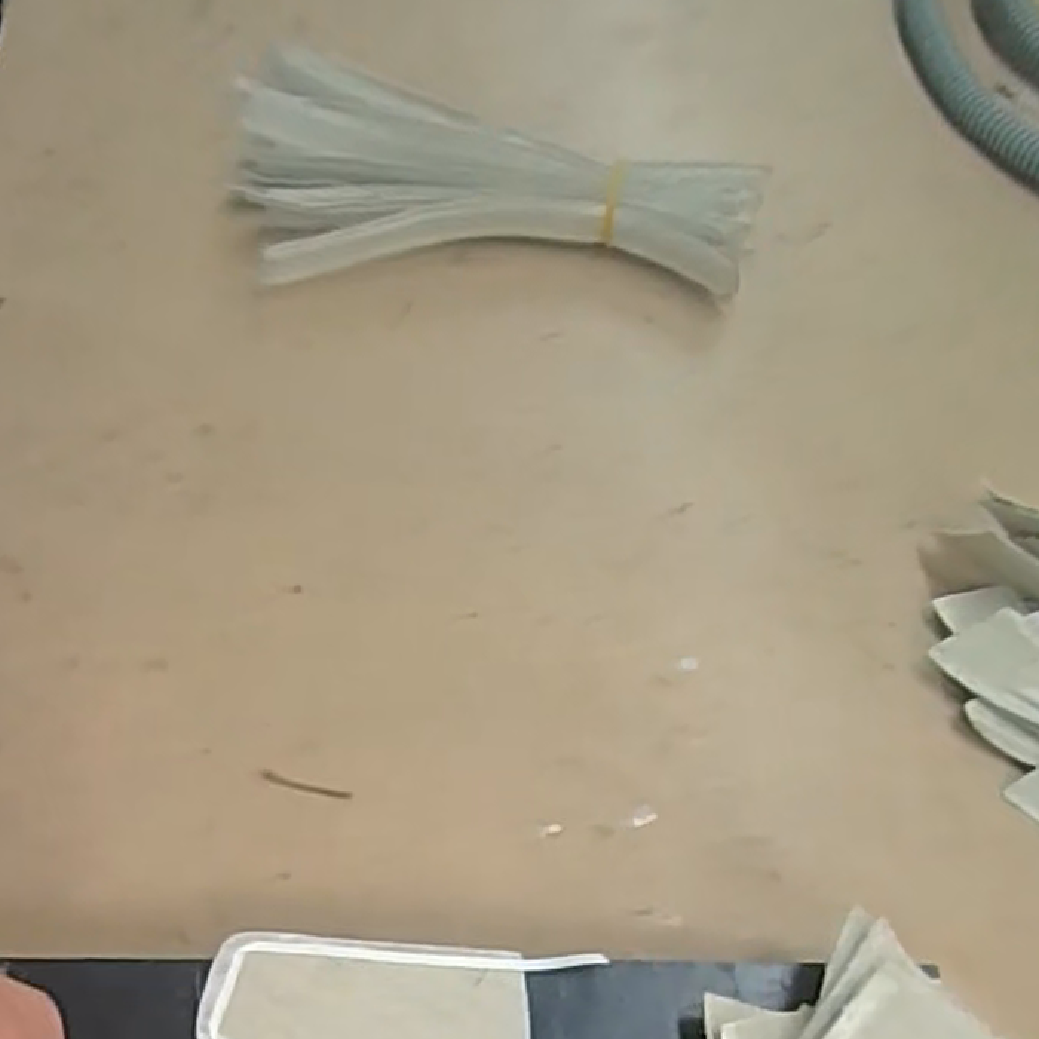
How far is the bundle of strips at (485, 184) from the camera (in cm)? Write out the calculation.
Edges: (233, 167), (758, 191)
Actual size ≈ 20.3 cm
Size in pixels = √((758 - 233)² + (191 - 167)²) = 526 px
Focal length ≈ 1100 px
Depth = focal length × actual size / size in pixels = 1100 × 20.3 / 526 = 42.5 cm
